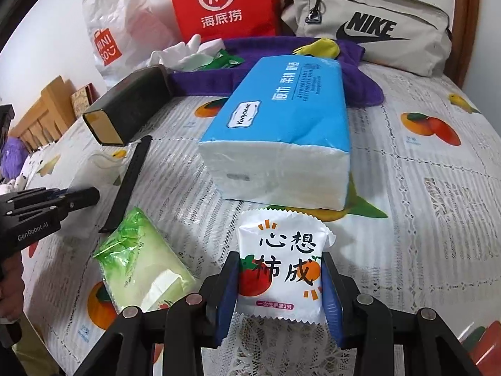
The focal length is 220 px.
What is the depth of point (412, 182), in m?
0.156
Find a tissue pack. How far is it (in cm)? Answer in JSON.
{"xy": [278, 145], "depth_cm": 11.0}
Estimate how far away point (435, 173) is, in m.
0.161
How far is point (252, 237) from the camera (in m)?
0.122
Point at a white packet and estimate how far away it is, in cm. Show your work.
Position in the image: (284, 262)
Opposite edges: (241, 261), (321, 268)
Span in the image = sqrt((321 - 241)^2 + (268 - 261)^2) = 80 px
True span: about 4.2 cm
Depth = focal length * true span / span in the image = 220 * 4.2 / 80 = 11.6 cm
